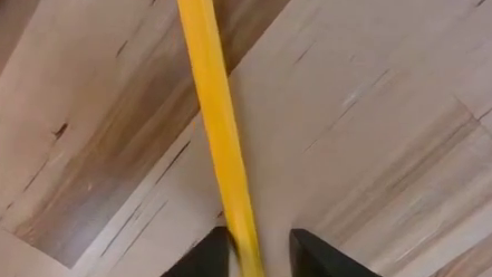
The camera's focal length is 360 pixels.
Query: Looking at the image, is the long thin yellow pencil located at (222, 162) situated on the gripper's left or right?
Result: Easy: left.
